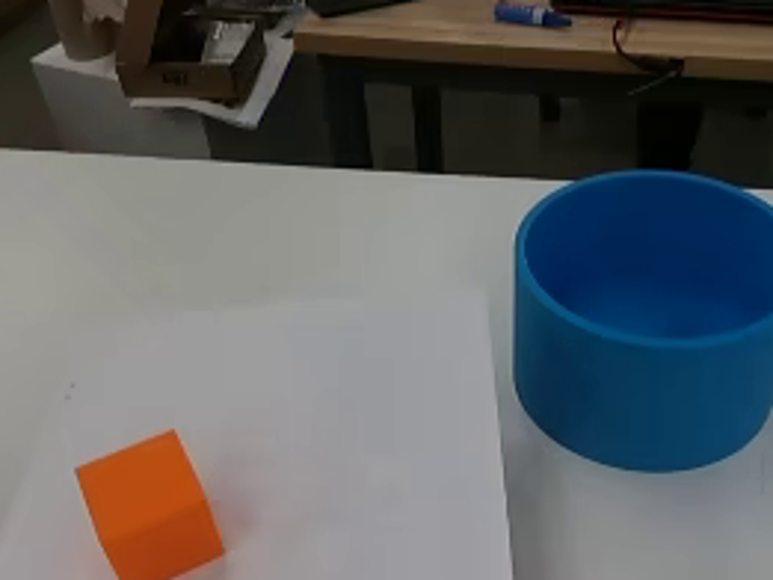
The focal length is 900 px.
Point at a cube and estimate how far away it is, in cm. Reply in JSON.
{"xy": [149, 510], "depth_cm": 34.4}
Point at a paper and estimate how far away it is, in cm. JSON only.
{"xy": [356, 469], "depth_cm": 40.5}
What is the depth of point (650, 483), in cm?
51.8
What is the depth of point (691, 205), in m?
0.57
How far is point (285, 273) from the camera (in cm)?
66.4
